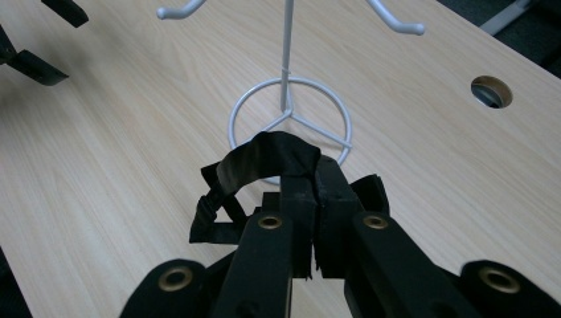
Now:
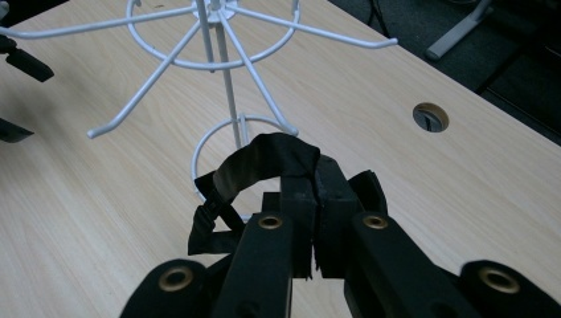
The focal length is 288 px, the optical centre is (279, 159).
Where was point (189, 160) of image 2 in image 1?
[226, 121]
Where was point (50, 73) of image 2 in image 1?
[85, 18]
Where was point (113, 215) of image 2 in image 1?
[145, 171]
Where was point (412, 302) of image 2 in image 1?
on the gripper
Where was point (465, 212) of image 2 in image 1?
[528, 196]
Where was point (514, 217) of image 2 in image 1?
out of view
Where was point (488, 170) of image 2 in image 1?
[558, 152]
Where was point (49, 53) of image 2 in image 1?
[84, 3]
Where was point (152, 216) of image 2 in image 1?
[186, 175]
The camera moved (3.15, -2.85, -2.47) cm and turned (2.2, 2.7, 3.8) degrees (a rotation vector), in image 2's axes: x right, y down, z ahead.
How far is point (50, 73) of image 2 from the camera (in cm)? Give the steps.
In image 1: (85, 18)
Lens distortion: small
With the camera's turn undone = (85, 18) rotated by (-2.2, -2.7, -3.8) degrees = (59, 41)
Parallax in y = 41 − 73 = -32 px
Pixels from centre = 41 − 159 = -118 px
Depth = (focal length × move down − pixels from centre × move ahead) ÷ parallax = (288 × (-2.85) − (-118) × (-2.47)) ÷ (-32) = (-820.8 − 291.46) ÷ (-32) = -1112.26 ÷ (-32) = 34.8 cm
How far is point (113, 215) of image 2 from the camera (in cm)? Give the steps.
In image 1: (145, 171)
Lens distortion: small
With the camera's turn undone = (145, 171) rotated by (-2.2, -2.7, -3.8) degrees = (129, 192)
Parallax in y = 192 − 215 = -23 px
Pixels from centre = 192 − 159 = 33 px
Depth = (focal length × move down − pixels from centre × move ahead) ÷ parallax = (288 × (-2.85) − 33 × (-2.47)) ÷ (-23) = (-820.8 − (-81.51)) ÷ (-23) = -739.29 ÷ (-23) = 32.1 cm
